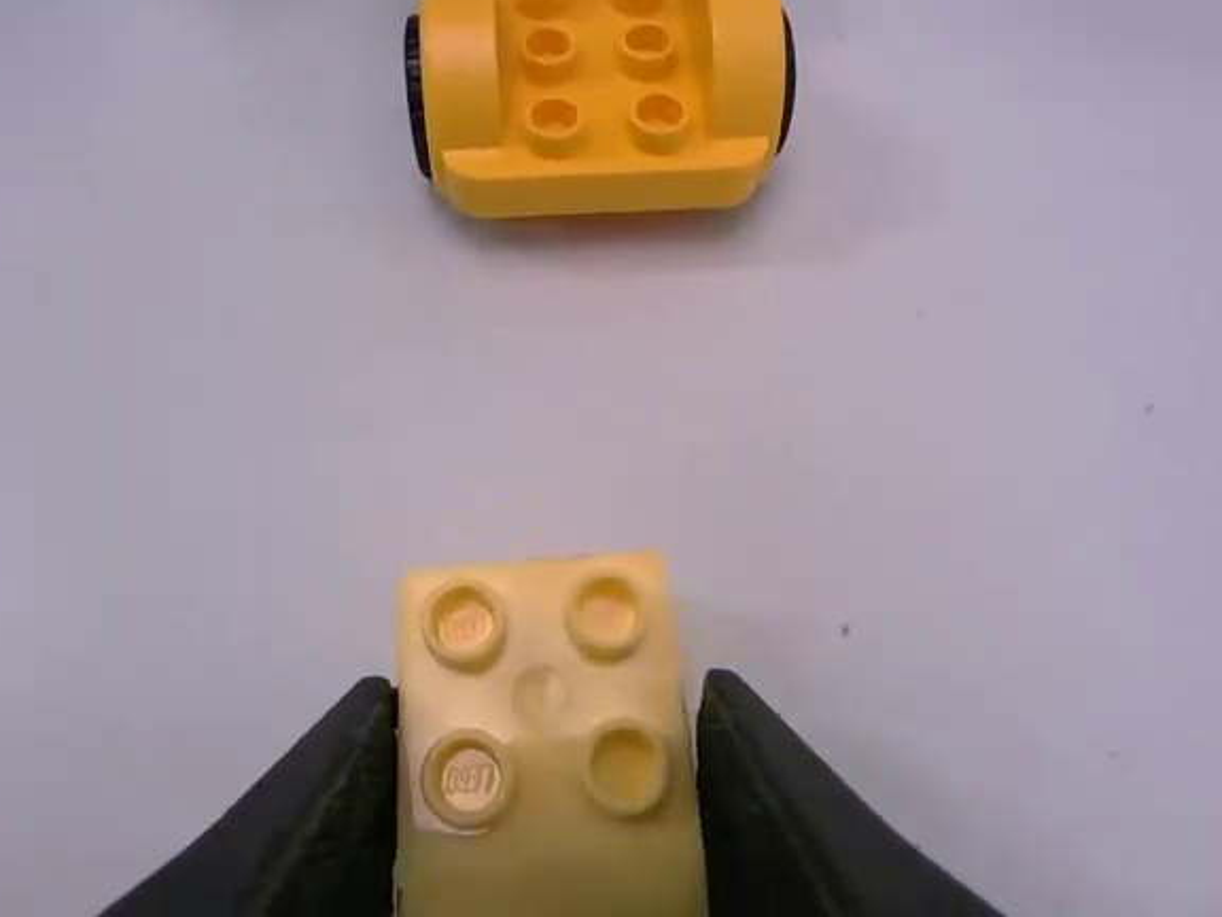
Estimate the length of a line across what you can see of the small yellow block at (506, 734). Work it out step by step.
Physical size ≈ 3.1 cm
Edge pixels: (399, 734), (692, 734)
Size in pixels = 692 − 399 = 293 px
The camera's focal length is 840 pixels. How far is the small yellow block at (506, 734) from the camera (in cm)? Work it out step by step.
Distance from the camera = focal length × physical size / size in pixels = 840 × 3.1 / 293 = 8.9 cm
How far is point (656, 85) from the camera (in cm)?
13.3
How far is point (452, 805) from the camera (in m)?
0.085
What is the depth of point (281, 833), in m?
0.061
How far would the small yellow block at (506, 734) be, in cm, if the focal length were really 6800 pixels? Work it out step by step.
Distance from the camera = focal length × physical size / size in pixels = 6800 × 3.1 / 293 = 71.9 cm
